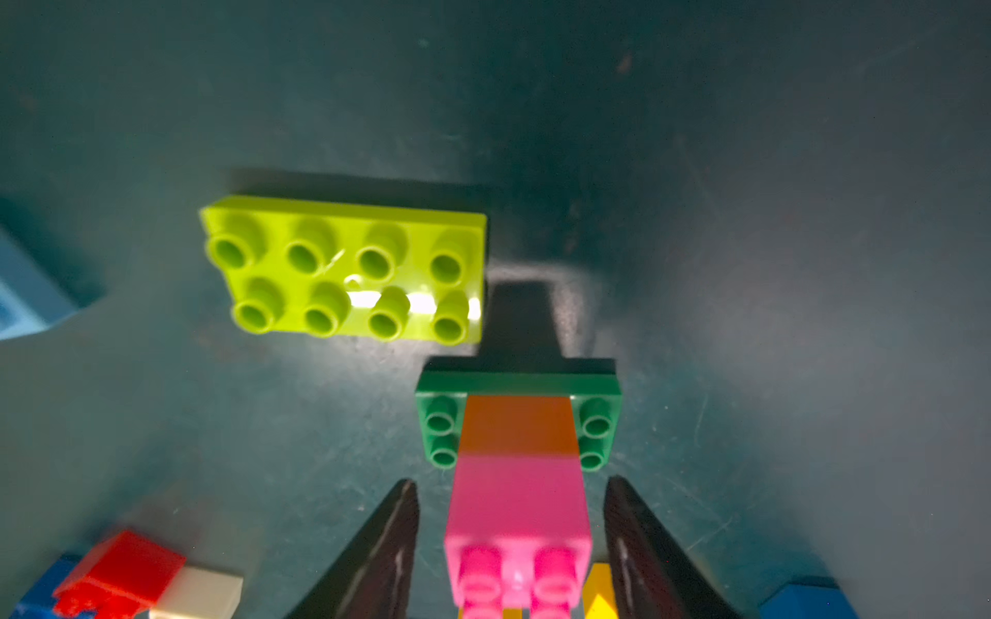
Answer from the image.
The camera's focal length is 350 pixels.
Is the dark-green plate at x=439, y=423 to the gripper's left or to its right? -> left
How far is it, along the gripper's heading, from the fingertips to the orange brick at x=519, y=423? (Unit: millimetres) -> 10 mm
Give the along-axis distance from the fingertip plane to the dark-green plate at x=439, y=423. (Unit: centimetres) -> 2.0 cm
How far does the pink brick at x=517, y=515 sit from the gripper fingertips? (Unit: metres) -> 0.019 m
